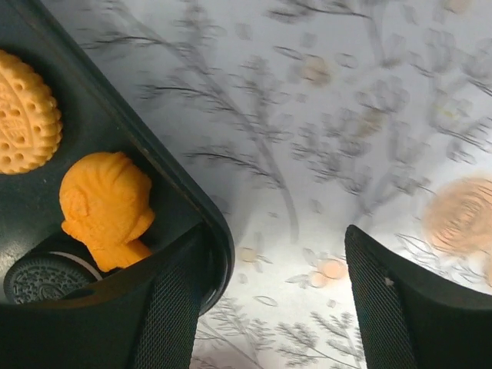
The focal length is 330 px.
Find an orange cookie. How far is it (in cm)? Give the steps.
Position in the image: (8, 113)
Edge pixels: (9, 54), (9, 174)
Span in the image = 174 − 54 = 120 px
Physical span ≈ 4.7 cm
Depth = focal length × physical span / span in the image = 330 × 4.7 / 120 = 12.9 cm
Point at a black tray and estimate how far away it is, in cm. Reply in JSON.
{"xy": [10, 217], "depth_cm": 15.1}
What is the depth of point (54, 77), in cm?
12.7
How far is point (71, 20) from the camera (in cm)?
12.1
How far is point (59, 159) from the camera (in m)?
0.139
